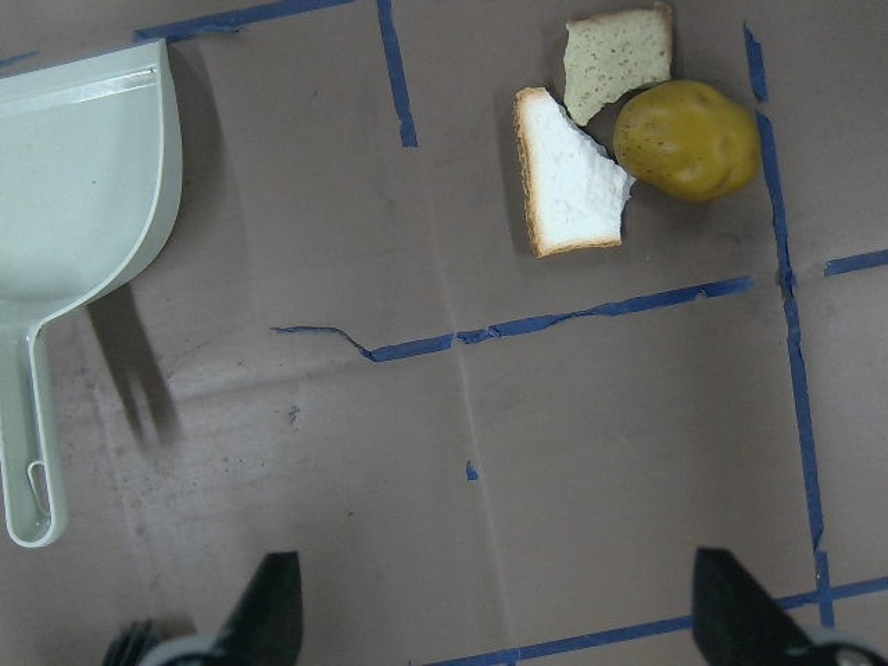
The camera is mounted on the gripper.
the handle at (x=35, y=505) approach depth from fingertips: 211 mm.
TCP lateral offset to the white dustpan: Left 251 mm.
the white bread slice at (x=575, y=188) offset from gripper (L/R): Right 71 mm.
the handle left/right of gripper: Left.
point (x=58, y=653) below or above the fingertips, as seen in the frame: Below.
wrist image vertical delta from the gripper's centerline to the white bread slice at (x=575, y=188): Up 123 mm.
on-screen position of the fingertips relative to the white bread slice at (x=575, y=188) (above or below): Below.
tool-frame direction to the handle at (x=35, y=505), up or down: Down.
